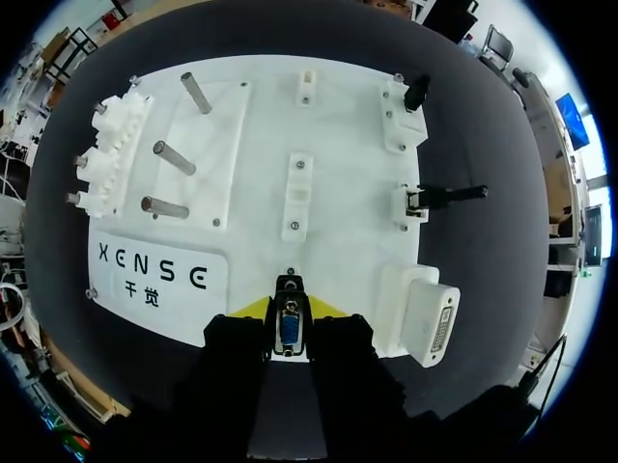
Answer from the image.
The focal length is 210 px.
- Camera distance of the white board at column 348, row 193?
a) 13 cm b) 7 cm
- a
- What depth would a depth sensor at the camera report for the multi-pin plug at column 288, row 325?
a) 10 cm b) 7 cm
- a
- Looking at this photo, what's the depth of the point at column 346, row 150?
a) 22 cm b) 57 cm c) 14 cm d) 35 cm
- c
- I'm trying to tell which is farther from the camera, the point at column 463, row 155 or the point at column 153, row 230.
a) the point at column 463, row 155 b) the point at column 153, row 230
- a
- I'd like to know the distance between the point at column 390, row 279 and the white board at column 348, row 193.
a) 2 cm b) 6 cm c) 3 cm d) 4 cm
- b
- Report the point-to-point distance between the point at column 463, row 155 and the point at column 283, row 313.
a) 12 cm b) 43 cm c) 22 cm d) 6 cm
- c
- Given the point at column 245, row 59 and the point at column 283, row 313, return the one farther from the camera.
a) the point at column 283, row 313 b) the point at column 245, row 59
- b
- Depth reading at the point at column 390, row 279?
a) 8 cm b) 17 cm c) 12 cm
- c
